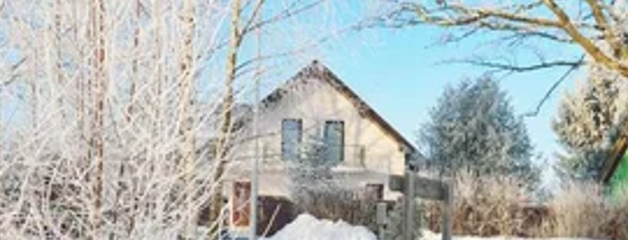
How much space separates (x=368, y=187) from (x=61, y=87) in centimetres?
2215

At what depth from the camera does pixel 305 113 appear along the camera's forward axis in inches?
1207

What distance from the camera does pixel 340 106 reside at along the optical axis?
31778 mm

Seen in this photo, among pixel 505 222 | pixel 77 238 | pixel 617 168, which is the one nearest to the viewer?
pixel 77 238

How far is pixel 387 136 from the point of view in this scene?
104 ft

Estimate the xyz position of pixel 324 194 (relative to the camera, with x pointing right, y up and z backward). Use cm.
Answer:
(26, -185, -2399)

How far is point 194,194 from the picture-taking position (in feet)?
14.9

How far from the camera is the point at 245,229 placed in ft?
80.4

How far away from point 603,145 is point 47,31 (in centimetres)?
3145

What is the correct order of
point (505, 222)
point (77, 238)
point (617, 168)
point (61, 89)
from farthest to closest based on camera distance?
point (617, 168), point (505, 222), point (77, 238), point (61, 89)

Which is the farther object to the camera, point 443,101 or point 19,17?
point 443,101

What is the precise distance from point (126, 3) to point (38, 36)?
68 cm

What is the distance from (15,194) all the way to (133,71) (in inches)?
38.8

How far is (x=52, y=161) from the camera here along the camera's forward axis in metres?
4.20

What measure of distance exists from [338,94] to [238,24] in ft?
84.1

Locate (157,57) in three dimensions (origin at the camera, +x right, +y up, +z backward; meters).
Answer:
(-0.66, 0.26, -4.04)

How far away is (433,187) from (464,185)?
330 inches

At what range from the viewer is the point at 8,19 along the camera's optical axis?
443 cm

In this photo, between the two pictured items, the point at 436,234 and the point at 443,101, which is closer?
the point at 436,234

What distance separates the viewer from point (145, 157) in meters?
4.04

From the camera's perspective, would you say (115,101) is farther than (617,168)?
No

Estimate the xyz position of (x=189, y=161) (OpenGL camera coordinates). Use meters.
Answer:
(-0.54, -0.18, -4.17)

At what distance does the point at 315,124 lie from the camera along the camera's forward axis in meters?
28.5
